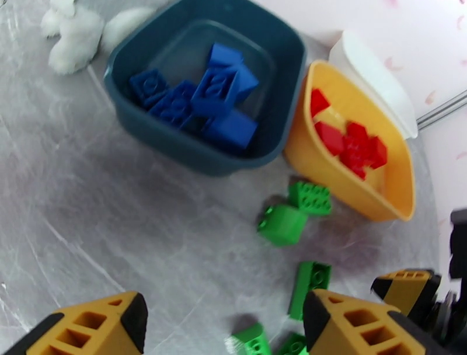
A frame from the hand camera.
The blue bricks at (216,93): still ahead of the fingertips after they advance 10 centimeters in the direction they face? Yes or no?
Yes.
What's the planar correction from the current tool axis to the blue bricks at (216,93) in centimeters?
About 1.0 centimeters left and 6.0 centimeters up.
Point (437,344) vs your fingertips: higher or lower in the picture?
In the picture, point (437,344) appears lower than the fingertips.
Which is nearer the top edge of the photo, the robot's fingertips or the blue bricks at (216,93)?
The blue bricks at (216,93) is closer to the top edge than the robot's fingertips.
